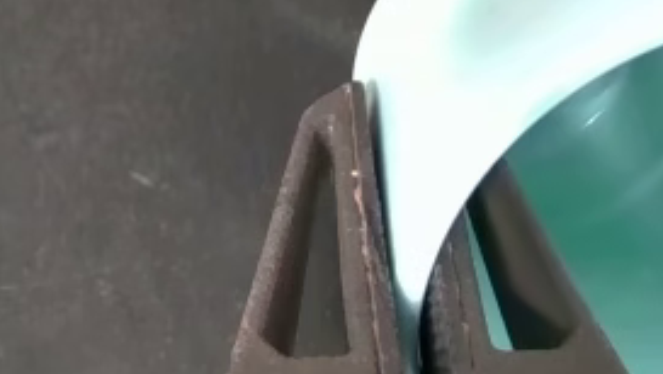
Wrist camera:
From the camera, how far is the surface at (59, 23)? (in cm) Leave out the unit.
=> 15.8
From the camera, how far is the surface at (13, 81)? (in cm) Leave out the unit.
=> 16.2
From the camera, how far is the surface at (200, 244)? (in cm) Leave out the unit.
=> 18.4
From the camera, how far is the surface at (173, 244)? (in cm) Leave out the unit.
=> 18.4
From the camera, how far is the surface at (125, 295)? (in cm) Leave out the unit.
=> 18.9
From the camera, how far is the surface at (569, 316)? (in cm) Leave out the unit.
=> 8.3
